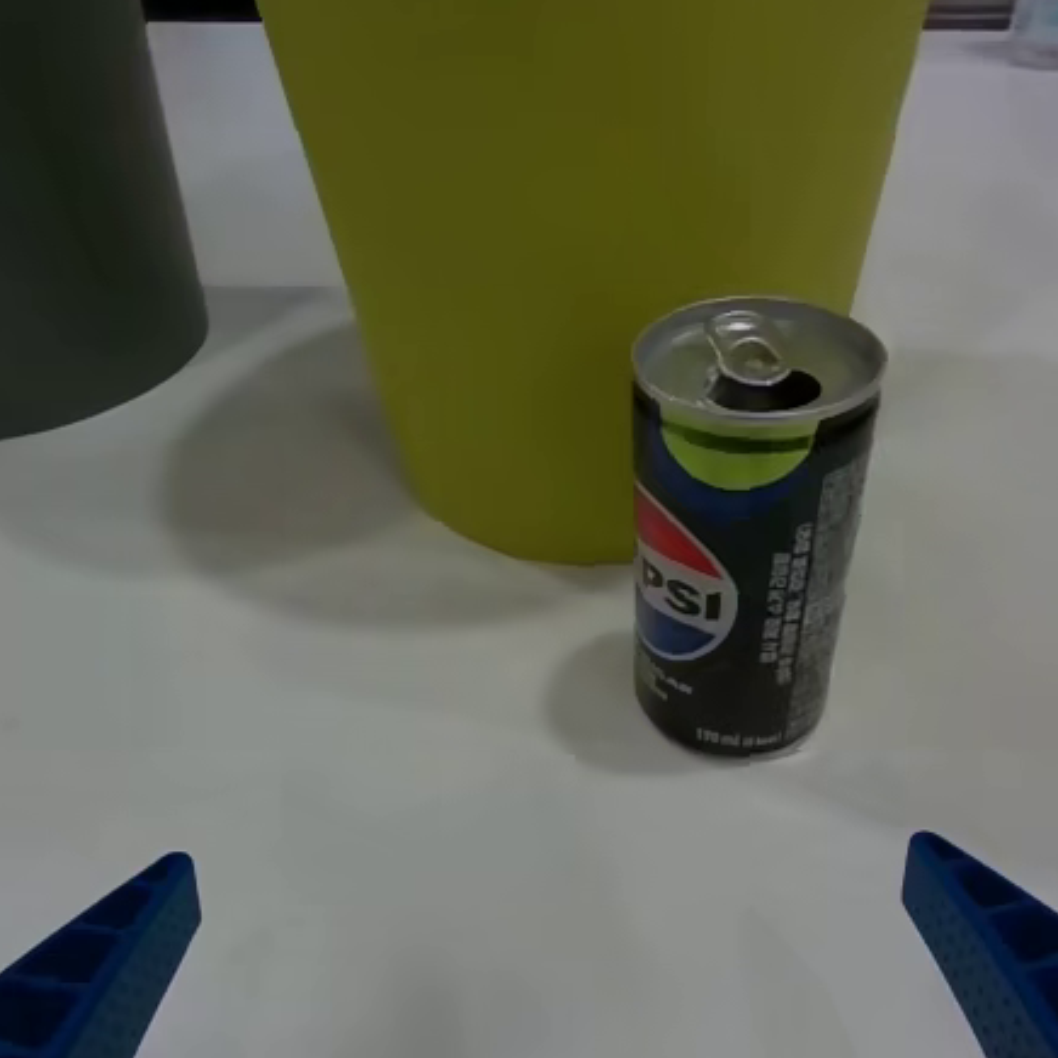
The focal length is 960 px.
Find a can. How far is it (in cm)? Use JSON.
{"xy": [753, 532], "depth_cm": 19.5}
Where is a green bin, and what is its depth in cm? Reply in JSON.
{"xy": [578, 132], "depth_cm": 21.1}
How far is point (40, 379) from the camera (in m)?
0.391
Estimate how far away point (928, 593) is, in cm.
28.8
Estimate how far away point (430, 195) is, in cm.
23.2
